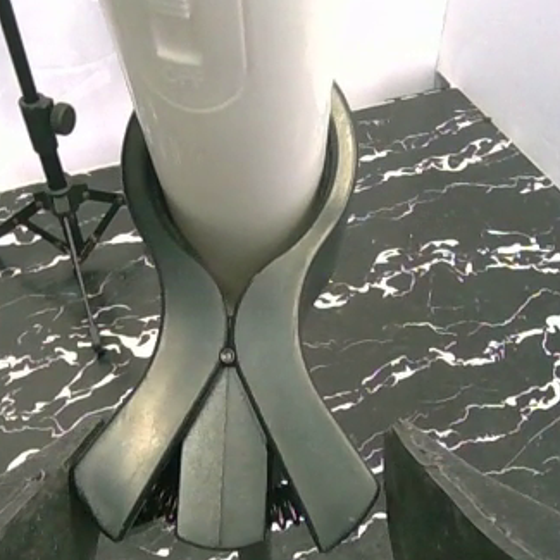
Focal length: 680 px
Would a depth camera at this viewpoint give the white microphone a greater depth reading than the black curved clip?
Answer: No
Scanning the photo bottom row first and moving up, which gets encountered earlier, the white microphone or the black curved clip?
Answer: The black curved clip
